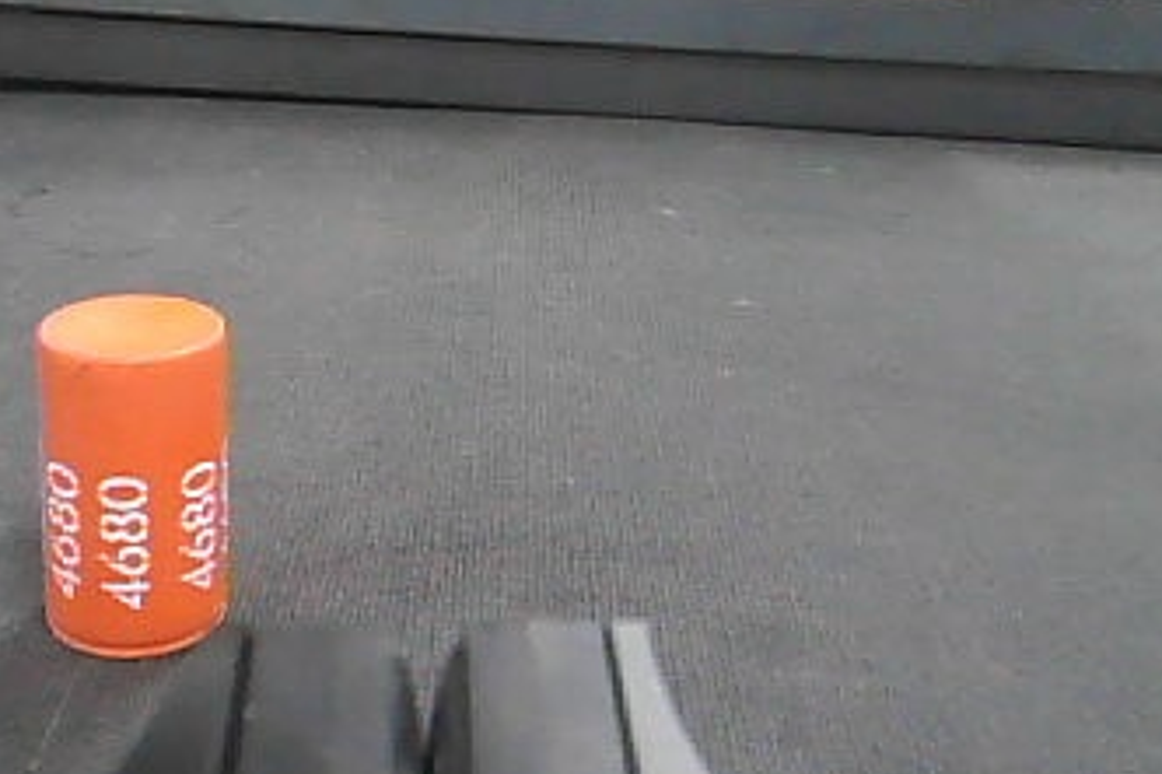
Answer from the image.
longest dimension the orange cylinder near (134, 474)
Give it in inches. A rough figure will do. Return JSON.
=> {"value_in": 3}
For a 3 in opening, is the orange cylinder near (134, 474) narrow enough? Return JSON.
=> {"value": true}
